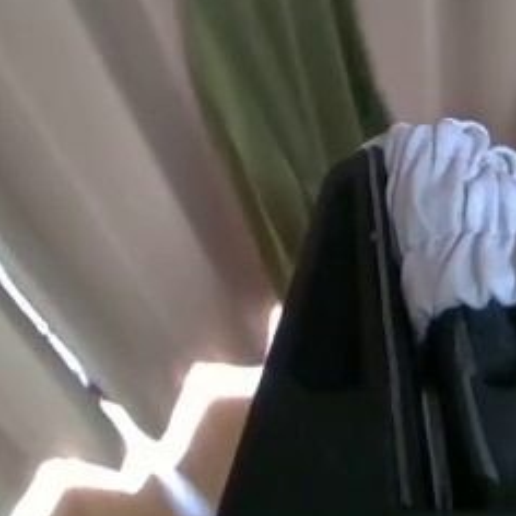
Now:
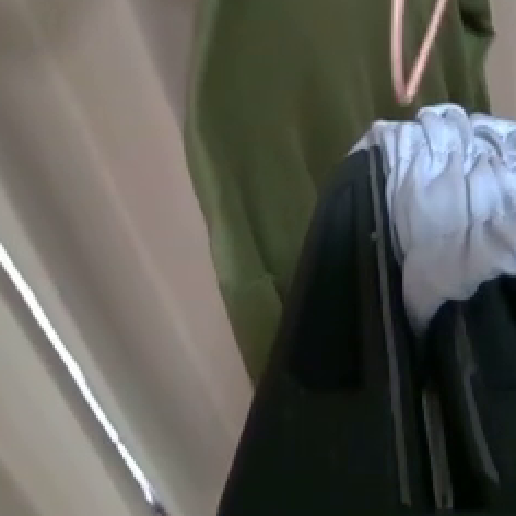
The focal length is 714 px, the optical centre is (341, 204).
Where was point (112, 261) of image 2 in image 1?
[22, 156]
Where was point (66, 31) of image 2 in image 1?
out of view
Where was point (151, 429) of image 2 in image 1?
[81, 318]
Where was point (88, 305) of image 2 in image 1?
[1, 201]
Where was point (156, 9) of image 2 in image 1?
out of view
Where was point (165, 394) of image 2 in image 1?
[91, 284]
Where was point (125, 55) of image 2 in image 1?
out of view
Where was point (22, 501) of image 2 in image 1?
out of view
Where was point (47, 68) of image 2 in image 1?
out of view
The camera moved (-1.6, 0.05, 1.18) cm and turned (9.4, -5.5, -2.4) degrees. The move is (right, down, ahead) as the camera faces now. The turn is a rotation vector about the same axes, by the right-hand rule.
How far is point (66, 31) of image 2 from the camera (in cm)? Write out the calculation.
Match in image 1: out of view, so can't triangulate
Estimated depth ≈ 54.1 cm
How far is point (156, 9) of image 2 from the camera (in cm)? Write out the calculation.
Match in image 1: out of view, so can't triangulate
Estimated depth ≈ 57.2 cm
